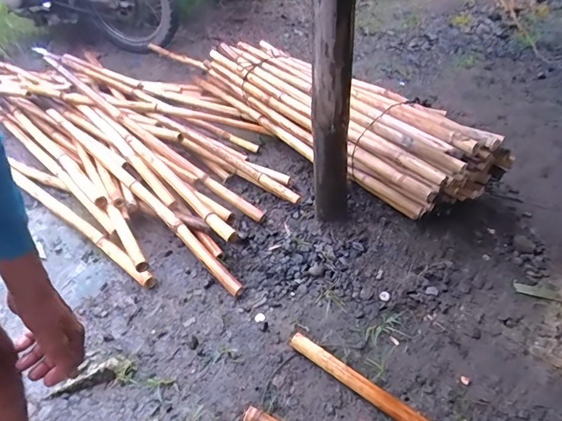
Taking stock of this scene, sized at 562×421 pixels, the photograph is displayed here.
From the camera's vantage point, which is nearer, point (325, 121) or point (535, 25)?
point (325, 121)

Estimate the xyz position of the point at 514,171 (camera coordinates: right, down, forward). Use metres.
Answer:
(0.811, -0.134, 1.375)

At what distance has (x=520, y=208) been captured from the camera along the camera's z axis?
1.17 m

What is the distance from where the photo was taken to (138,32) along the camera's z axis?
2252 mm

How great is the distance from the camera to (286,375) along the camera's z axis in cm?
82.0

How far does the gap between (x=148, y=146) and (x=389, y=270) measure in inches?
33.13

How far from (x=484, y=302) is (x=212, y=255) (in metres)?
0.67

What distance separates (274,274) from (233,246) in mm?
149

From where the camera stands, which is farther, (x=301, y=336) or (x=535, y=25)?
(x=535, y=25)

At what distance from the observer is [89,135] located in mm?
1368

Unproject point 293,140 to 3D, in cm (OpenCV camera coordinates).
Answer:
(4.2, -23.7, 133.8)

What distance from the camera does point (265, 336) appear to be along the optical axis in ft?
2.94

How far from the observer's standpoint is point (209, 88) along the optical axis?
5.902 feet

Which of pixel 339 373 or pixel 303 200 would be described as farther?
pixel 303 200

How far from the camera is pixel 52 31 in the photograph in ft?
7.40

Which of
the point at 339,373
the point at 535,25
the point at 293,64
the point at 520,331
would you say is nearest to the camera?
the point at 339,373

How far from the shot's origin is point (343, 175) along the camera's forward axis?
3.809 feet

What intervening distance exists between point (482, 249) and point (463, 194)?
6.15 inches

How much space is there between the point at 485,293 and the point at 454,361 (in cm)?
21.5

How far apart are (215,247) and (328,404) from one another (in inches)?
19.42

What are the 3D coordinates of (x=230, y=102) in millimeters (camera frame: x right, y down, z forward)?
(-212, -450, 1653)

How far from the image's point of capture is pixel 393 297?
0.95m

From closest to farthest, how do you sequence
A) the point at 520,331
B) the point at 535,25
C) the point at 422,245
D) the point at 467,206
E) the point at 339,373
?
the point at 339,373 → the point at 520,331 → the point at 422,245 → the point at 467,206 → the point at 535,25
